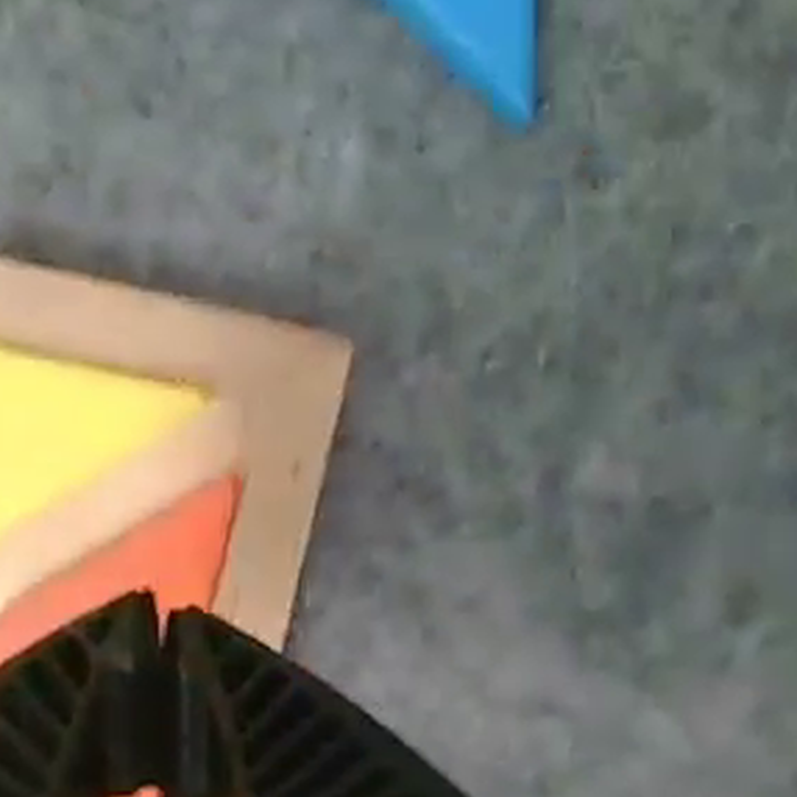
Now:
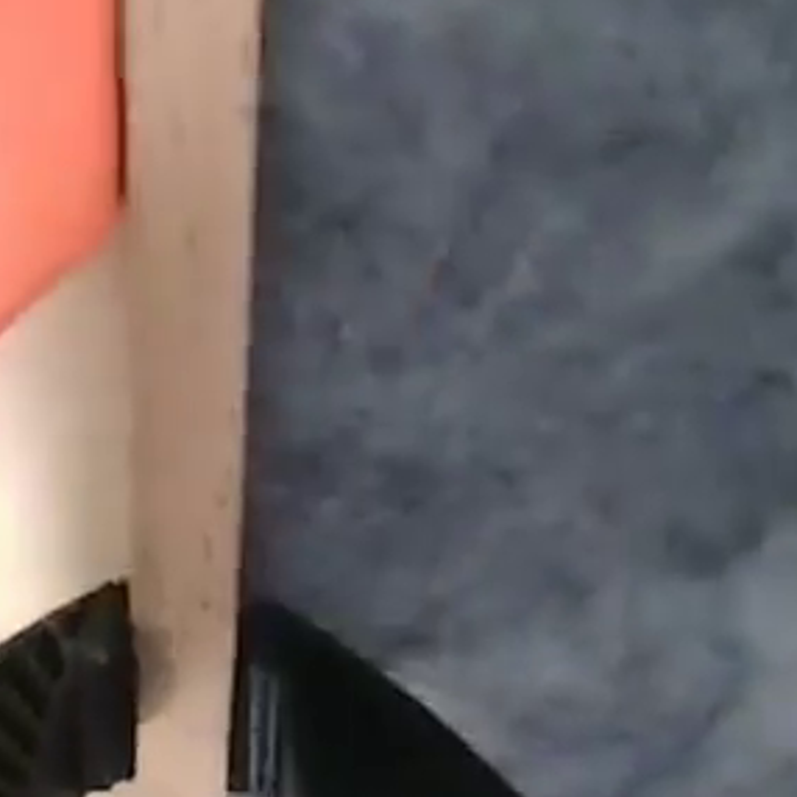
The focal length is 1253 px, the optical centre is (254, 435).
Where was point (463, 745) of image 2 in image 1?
on the gripper
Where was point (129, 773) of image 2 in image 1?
on the gripper
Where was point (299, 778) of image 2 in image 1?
on the gripper
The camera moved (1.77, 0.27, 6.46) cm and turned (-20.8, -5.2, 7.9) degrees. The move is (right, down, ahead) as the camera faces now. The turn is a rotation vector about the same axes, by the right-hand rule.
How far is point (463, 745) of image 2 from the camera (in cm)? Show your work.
Match in image 1: it moves with the camera, so can't triangulate
Estimated depth ≈ 10.3 cm
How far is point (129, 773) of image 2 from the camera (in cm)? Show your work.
Match in image 1: it moves with the camera, so can't triangulate
Estimated depth ≈ 11.5 cm
